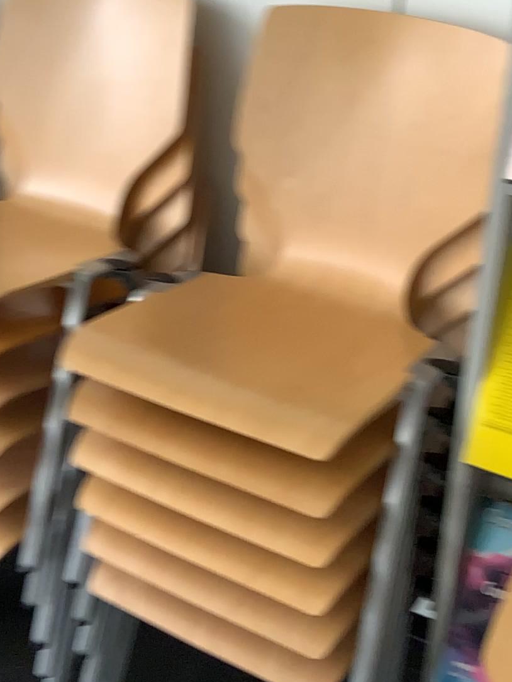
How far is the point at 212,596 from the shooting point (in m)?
1.43

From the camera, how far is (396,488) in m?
1.36

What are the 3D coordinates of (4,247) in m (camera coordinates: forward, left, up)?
(1.63, 0.40, 0.15)

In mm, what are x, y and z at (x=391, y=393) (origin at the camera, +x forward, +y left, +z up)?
(1264, -170, -66)

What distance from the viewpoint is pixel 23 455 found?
1.59 m

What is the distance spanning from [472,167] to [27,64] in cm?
86

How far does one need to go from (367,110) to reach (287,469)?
576 millimetres

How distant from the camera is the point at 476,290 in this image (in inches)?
55.8

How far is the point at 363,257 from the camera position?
1.54 m

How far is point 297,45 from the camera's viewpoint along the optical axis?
4.92ft

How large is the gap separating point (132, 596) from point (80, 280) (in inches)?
19.0

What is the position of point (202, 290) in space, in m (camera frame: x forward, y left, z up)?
(1.53, 0.08, 0.08)

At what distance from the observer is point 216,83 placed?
170 cm

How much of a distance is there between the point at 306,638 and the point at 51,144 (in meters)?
0.97

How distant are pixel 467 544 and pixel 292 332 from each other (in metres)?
0.37

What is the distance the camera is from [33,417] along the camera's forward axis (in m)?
1.57

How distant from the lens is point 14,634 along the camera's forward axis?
6.73 ft
